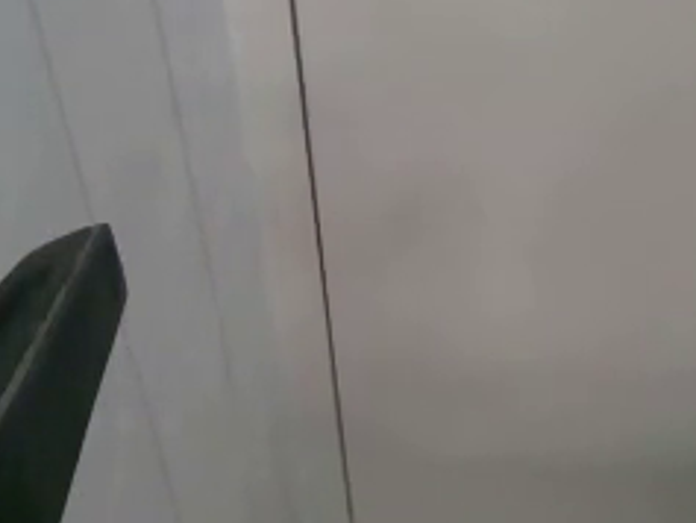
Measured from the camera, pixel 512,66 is 54.0 cm away.
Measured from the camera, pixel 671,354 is 65.8 cm away.
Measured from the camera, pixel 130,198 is 36.8 cm away.
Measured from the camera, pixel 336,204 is 61.6 cm away.
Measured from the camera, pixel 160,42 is 41.2 cm away.
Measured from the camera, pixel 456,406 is 71.4 cm away.
